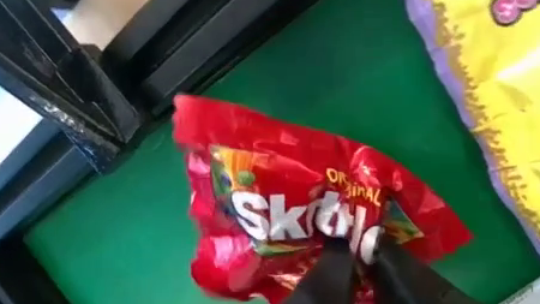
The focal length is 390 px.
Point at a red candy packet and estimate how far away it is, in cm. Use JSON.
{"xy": [294, 185], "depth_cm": 9.4}
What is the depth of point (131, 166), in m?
0.129
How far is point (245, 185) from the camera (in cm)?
9.4
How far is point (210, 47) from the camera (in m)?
0.087
